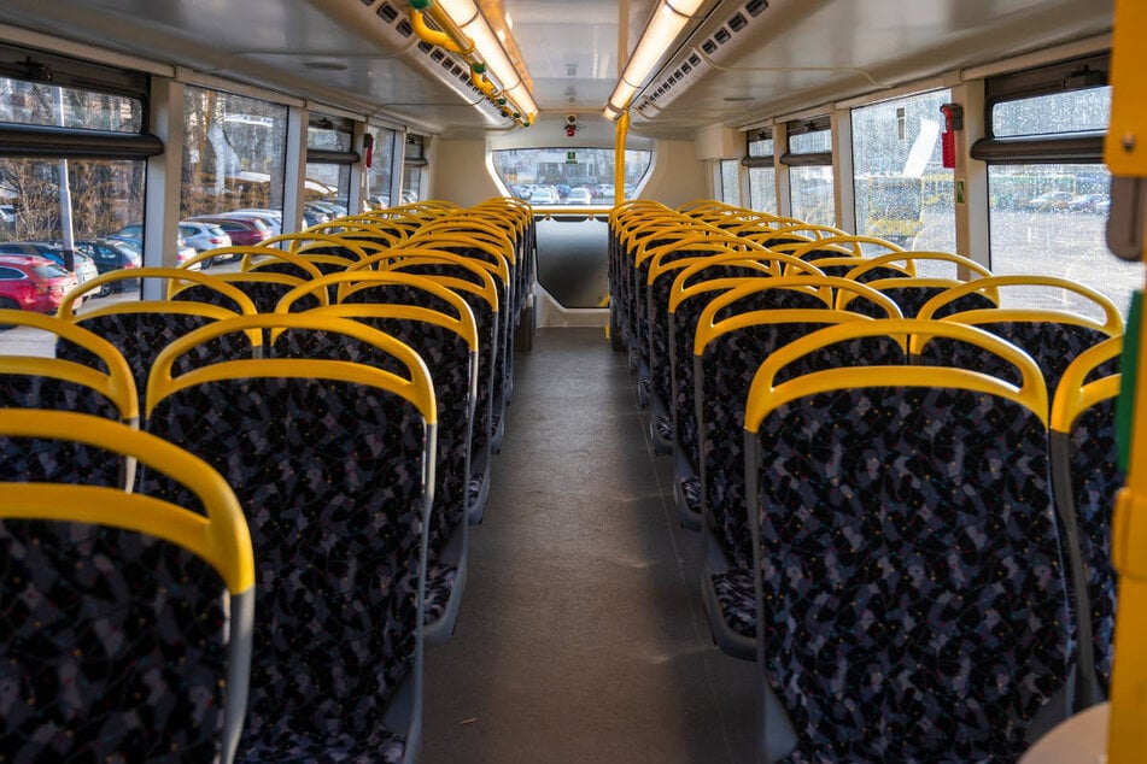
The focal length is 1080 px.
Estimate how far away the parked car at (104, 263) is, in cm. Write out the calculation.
Edges: (78, 250), (137, 250)
Real size ≈ 27.7 cm
Size in pixels = 137 − 78 = 59 px
Distance = focal length × real size ÷ size in pixels = 1080 × 27.7 ÷ 59 = 507.1 cm
